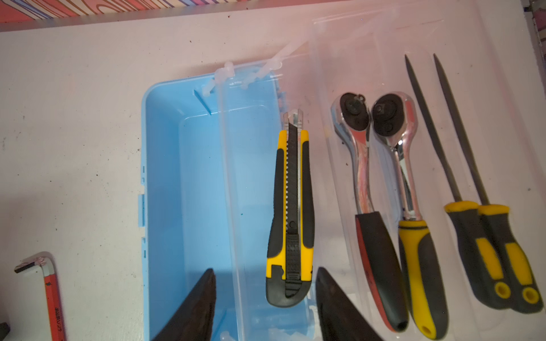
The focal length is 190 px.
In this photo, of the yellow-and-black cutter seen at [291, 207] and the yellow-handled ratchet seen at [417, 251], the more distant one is the yellow-and-black cutter.
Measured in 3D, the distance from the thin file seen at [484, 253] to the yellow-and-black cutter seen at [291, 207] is 12.4cm.
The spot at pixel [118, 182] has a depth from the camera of 28.4cm.
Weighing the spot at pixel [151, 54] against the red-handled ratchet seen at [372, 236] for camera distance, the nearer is the red-handled ratchet seen at [372, 236].
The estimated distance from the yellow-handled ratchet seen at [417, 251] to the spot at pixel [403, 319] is 3.9cm.
